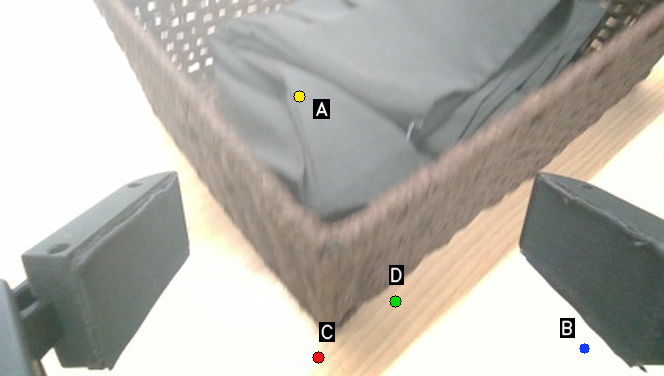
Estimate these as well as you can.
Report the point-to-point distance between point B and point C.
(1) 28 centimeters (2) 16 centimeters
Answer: 2
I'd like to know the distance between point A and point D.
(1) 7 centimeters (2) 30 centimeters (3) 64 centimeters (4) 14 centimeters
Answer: 4
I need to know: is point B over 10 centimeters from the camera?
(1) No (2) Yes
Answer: 2
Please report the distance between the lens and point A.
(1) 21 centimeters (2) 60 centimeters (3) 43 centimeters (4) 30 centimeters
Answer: 1
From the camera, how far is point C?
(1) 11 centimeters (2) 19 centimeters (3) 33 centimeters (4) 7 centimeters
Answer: 2
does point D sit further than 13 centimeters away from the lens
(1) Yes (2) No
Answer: 1
